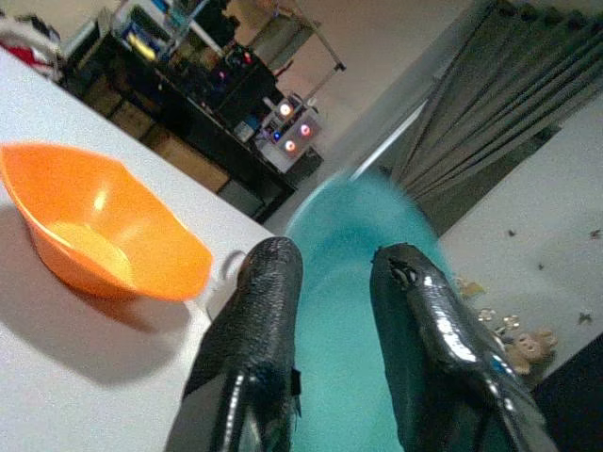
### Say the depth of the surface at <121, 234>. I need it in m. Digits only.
0.386

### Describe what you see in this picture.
A tilted close-up shows two dark gripper fingers in front of a teal, rounded object on a white table, with an orange bowl to the left and a cluttered room with a grey curtain behind.

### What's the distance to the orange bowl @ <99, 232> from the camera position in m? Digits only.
0.371

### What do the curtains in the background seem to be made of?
Grey fabric

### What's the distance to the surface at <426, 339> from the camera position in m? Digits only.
0.063

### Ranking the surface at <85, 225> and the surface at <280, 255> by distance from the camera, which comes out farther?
surface at <85, 225>

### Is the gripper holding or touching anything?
Its dark fingers are right by a teal object, but it isn't clear whether they are touching it.

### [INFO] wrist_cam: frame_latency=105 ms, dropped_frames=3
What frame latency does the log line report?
The log line reports a frame latency of 105 ms.

